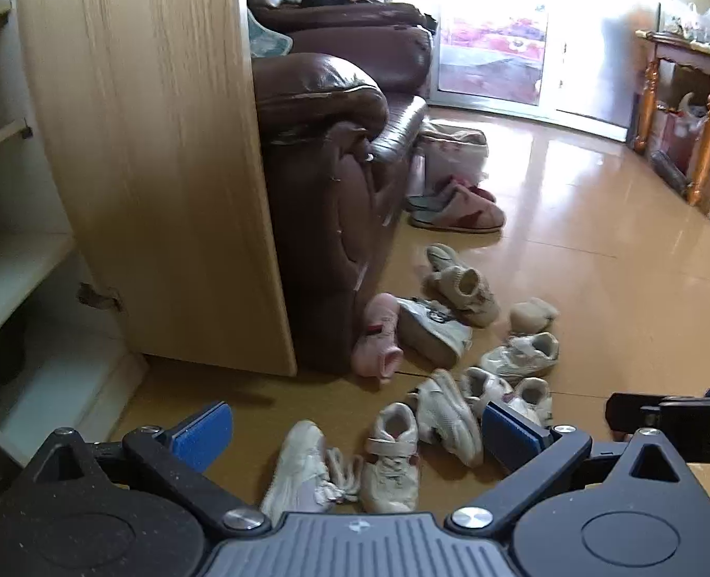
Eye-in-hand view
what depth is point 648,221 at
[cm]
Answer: 111 cm
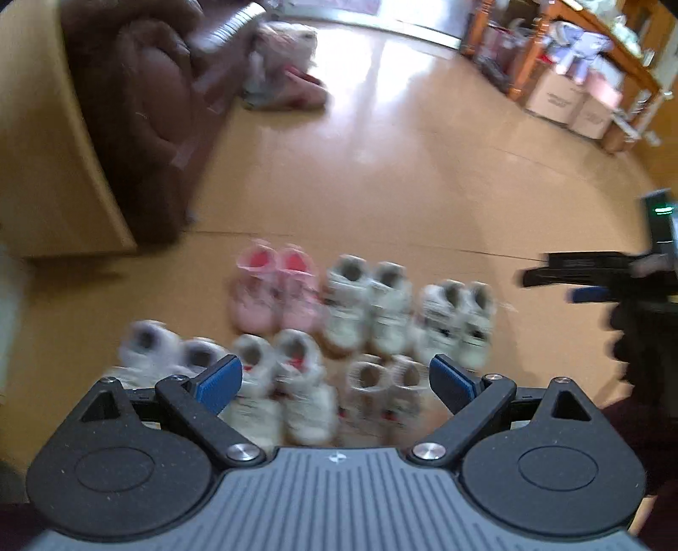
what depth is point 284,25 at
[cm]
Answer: 84 cm
